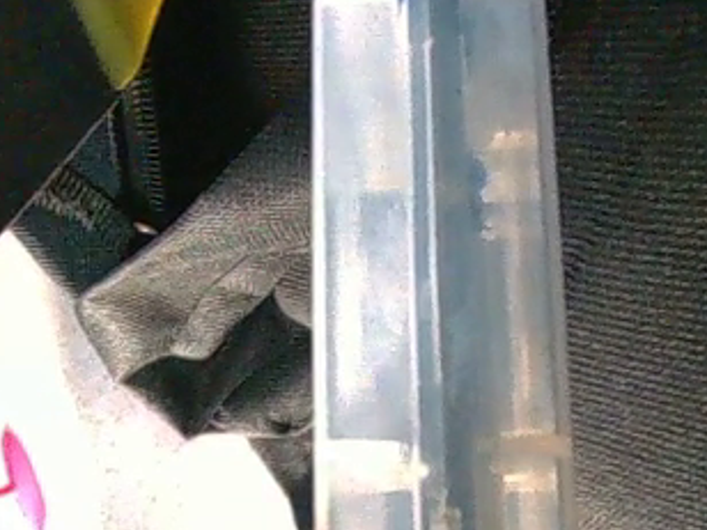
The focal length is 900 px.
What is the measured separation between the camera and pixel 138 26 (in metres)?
0.135

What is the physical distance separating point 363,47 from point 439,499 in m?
0.034

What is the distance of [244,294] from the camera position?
0.603 ft

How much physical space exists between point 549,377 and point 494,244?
0.010 meters

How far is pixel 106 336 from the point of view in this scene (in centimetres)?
20.0

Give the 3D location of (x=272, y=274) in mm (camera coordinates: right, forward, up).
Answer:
(-15, 176, -2)

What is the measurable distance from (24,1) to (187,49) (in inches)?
2.82

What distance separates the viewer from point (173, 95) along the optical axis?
7.66 inches

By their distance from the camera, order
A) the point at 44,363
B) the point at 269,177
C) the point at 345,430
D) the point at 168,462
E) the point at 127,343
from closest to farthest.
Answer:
1. the point at 345,430
2. the point at 269,177
3. the point at 127,343
4. the point at 168,462
5. the point at 44,363

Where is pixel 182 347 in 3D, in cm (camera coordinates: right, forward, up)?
(-3.7, 20.1, -1.8)

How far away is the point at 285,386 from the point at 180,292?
0.033 meters

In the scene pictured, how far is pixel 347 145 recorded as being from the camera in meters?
0.067

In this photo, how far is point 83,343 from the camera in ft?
1.423

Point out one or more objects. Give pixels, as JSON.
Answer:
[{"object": "long clear plastic case", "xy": [434, 333]}]

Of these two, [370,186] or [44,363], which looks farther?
[44,363]

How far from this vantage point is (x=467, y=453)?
0.059 metres

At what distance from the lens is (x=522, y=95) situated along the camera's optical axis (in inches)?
2.63

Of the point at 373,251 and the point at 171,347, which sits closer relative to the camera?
the point at 373,251
